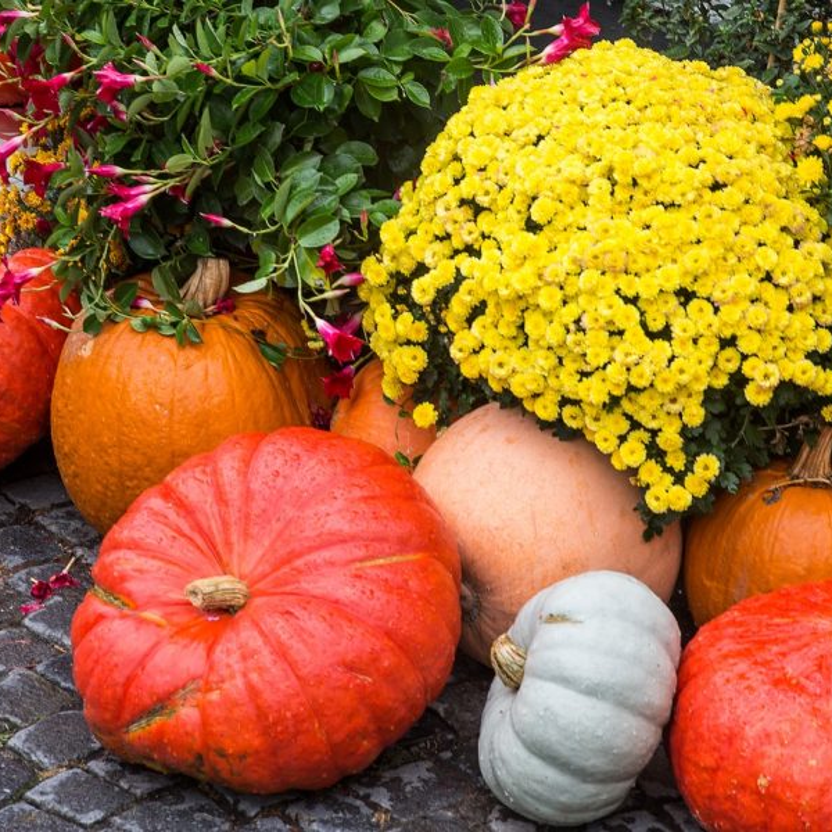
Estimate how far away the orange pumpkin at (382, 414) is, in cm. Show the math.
Opposite edges: (350, 392), (431, 444)
Actual size ≈ 26.2 cm
Size in pixels = √((431 − 350)² + (444 − 392)²) = 96 px
Focal length ≈ 1470 px
Depth = focal length × actual size / size in pixels = 1470 × 26.2 / 96 = 401.2 cm
